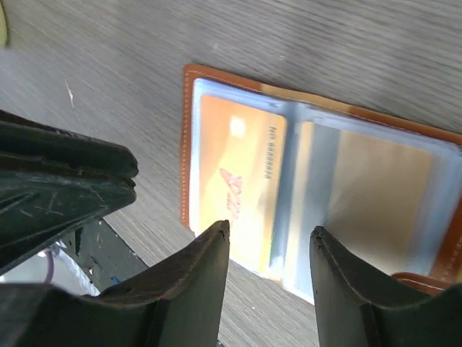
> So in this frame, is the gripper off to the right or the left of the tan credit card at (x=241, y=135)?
Right
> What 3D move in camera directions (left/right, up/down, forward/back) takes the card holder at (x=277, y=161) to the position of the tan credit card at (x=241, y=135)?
Left by 17 millimeters, up by 13 millimeters and forward by 9 millimeters
